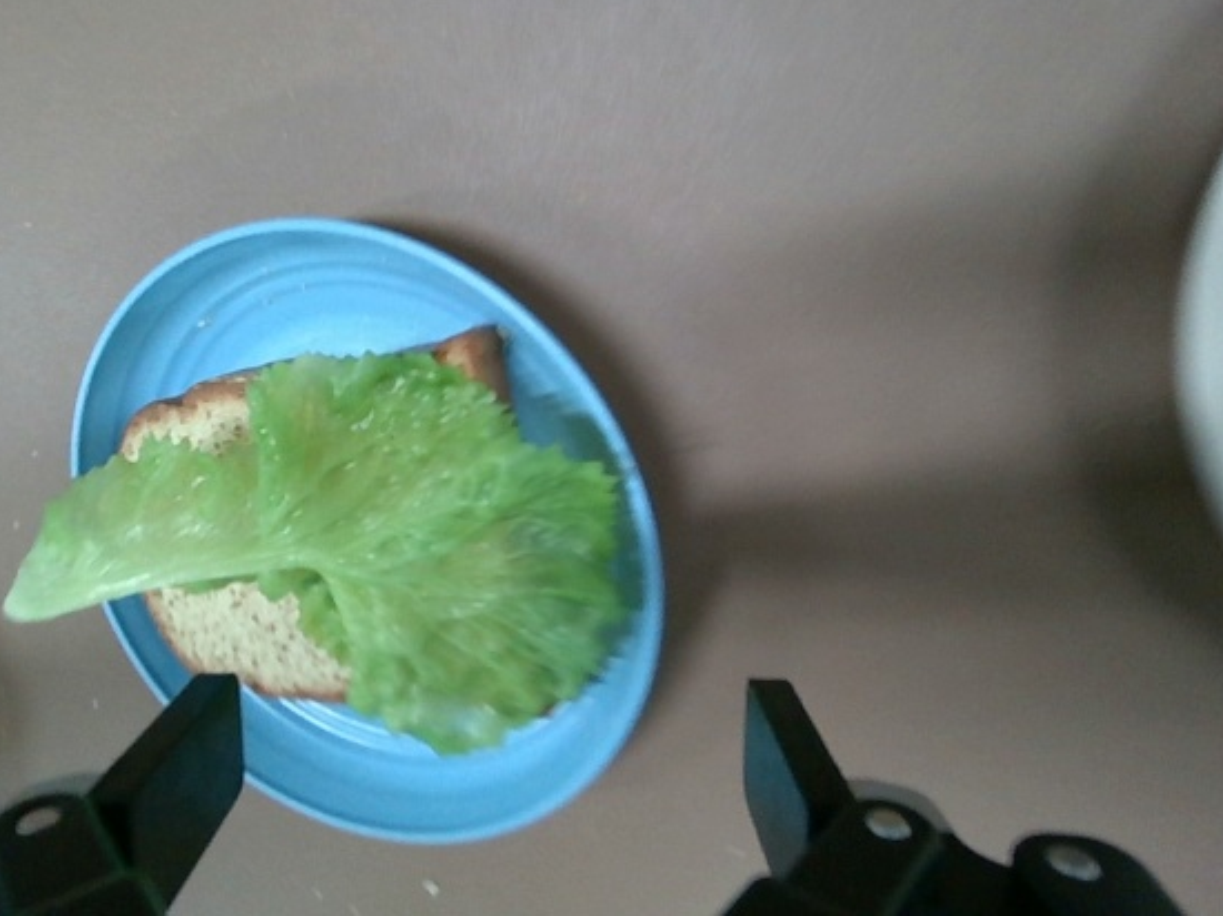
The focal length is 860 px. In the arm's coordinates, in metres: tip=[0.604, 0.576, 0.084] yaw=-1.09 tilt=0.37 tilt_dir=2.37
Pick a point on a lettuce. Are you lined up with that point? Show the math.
Lettuce: pixel (399, 539)
Where the gripper would land: (602, 561)
Gap right in the picture ≈ -0.043 m
Gap up in the picture ≈ 0.012 m
Picture right, in the arm's axes = (cos(yaw), sin(yaw)) = (cos(-1.09), sin(-1.09)) = (0.462, -0.887)
Picture up, in the arm's axes = (-sin(yaw), cos(yaw)) = (0.887, 0.462)
Move = gap right × picture right + gap up × picture up = -0.043 × (0.462, -0.887) + 0.012 × (0.887, 0.462) = (-0.009, 0.044) m
Goal = tip + move = (0.604, 0.576) + (-0.009, 0.044) = (0.595, 0.620) m
Length of the move = √((-0.009)² + 0.044²) = 0.045 m
Lined up (within 0.02 m)? 0.045 ≥ 0.02, so no
